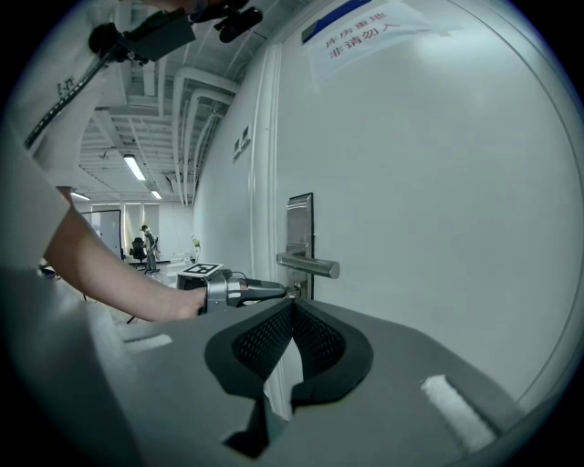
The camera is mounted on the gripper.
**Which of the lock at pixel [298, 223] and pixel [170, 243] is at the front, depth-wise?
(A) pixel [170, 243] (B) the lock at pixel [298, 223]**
(B) the lock at pixel [298, 223]

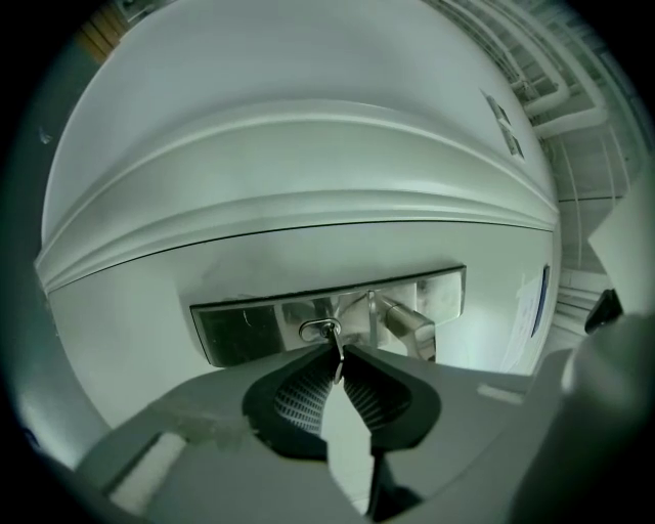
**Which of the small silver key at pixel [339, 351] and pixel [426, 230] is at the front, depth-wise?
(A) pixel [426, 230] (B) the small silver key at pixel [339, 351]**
(B) the small silver key at pixel [339, 351]

